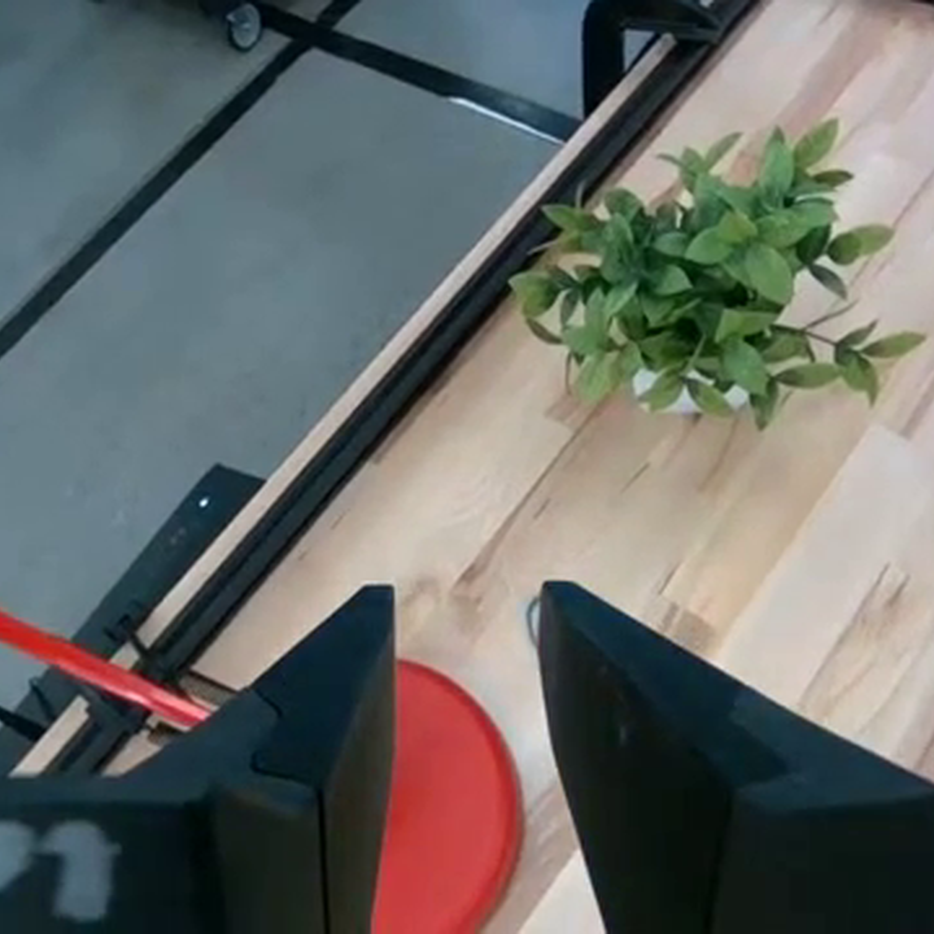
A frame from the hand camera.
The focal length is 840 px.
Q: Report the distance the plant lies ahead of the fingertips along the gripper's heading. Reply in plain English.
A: About 295 millimeters.
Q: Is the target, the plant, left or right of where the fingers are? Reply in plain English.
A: Pretty sure it's right.
